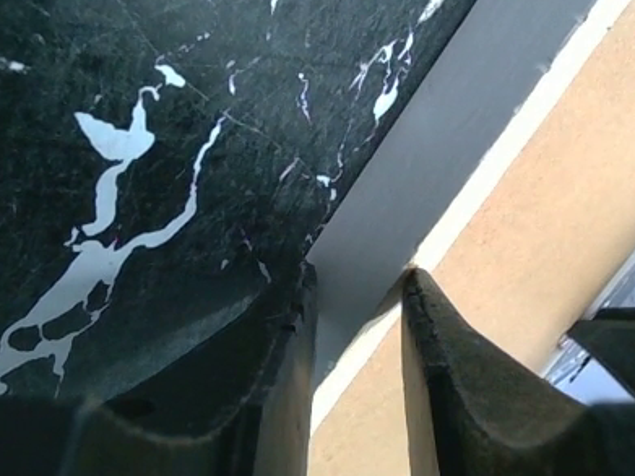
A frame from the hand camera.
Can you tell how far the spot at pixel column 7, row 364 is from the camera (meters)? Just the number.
0.110
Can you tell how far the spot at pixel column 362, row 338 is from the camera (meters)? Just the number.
0.152
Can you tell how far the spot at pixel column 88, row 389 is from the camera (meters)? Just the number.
0.131
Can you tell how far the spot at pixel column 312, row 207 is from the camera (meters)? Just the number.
0.142
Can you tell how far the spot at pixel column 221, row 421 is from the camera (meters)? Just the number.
0.069
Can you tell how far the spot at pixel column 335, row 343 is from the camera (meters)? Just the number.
0.151
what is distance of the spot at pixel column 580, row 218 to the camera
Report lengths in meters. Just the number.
0.268
